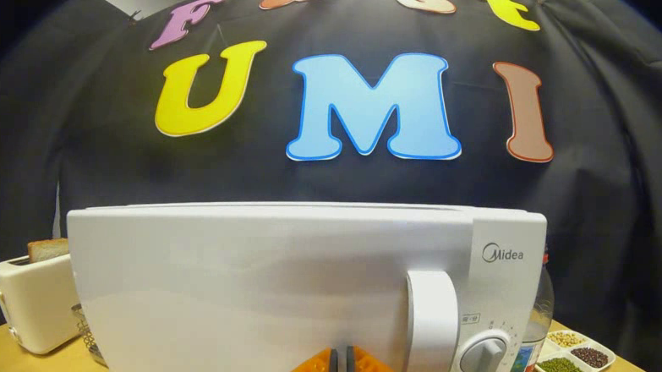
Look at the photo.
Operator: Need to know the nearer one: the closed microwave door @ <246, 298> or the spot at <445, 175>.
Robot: Should be the closed microwave door @ <246, 298>.
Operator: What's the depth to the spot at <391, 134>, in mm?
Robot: 515 millimeters.
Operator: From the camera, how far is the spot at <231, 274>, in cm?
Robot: Around 13.2 centimeters.
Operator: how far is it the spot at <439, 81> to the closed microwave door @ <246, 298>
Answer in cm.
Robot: roughly 57.8 centimeters
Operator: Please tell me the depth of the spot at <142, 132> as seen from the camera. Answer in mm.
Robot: 597 millimeters, roughly.
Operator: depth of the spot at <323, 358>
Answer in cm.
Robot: The camera is 10.9 centimeters from the spot at <323, 358>.
